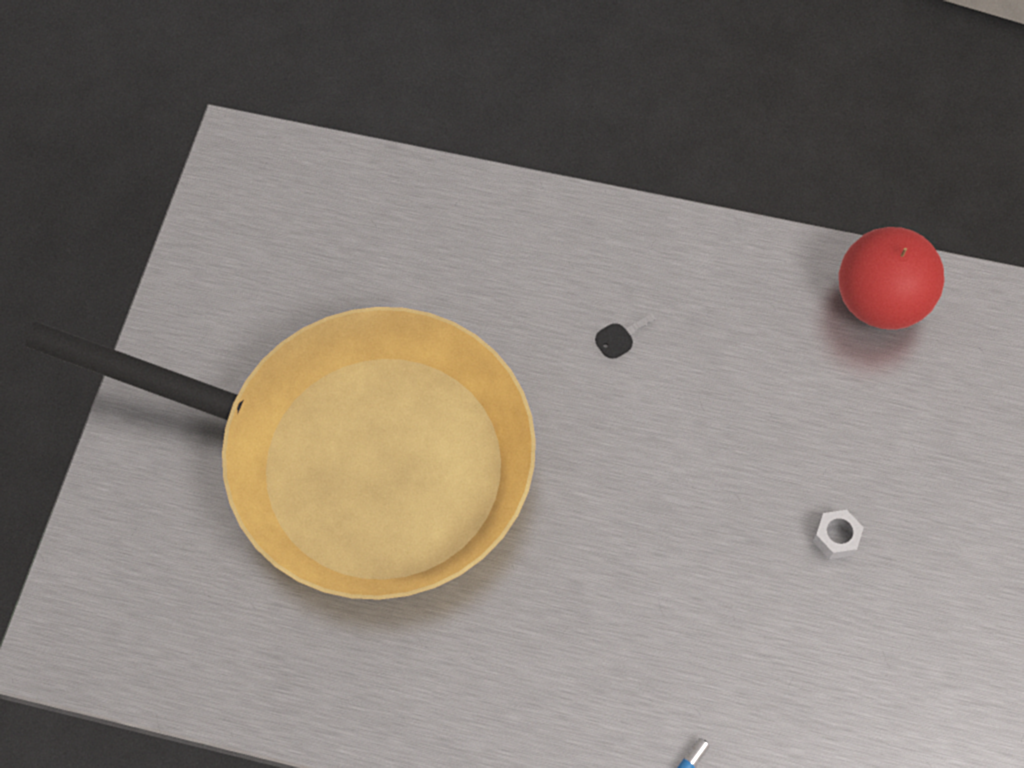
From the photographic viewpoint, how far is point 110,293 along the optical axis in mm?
1940

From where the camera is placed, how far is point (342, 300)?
1.22 meters

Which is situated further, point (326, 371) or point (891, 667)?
point (326, 371)

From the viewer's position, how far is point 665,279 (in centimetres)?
123.0

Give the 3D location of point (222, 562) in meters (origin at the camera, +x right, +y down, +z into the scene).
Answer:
(-0.224, 0.138, 1.133)

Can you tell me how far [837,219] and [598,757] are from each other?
3.610ft

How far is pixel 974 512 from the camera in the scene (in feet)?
3.76

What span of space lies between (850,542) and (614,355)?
9.45 inches

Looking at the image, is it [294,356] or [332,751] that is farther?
[294,356]

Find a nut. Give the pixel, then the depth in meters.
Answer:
[843, 522], 1.132 meters

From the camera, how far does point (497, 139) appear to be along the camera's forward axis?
6.672 feet

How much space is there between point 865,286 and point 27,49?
141.3 centimetres

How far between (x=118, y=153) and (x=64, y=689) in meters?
1.10

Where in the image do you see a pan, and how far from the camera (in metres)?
(359, 446), 1.166 metres

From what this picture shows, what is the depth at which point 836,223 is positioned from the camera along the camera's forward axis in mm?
1977

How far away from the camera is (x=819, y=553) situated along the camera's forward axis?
113.3cm

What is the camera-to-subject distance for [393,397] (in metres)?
1.18

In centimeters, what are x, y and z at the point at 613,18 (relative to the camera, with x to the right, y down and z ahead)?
(14.6, -52.7, 211.5)

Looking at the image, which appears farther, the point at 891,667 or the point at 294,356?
the point at 294,356
